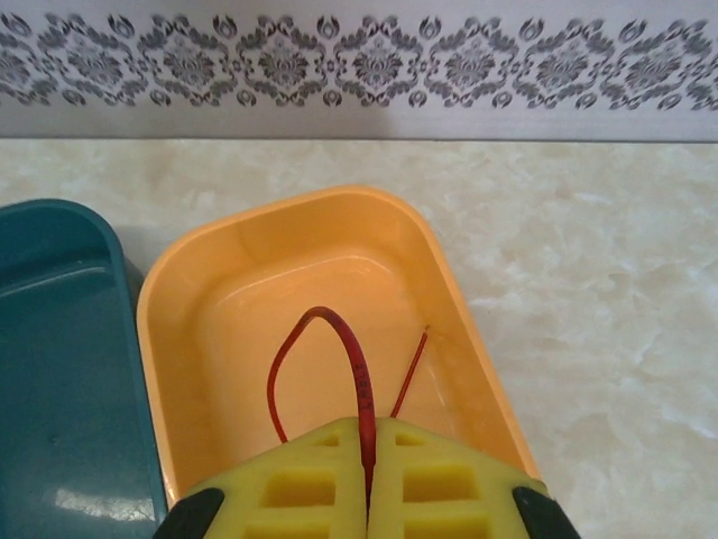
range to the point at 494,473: 2.7 inches
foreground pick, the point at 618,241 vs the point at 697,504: the point at 697,504
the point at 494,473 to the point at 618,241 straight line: 12.0 inches
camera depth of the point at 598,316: 11.7 inches
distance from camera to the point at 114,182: 12.9 inches
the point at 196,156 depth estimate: 13.3 inches
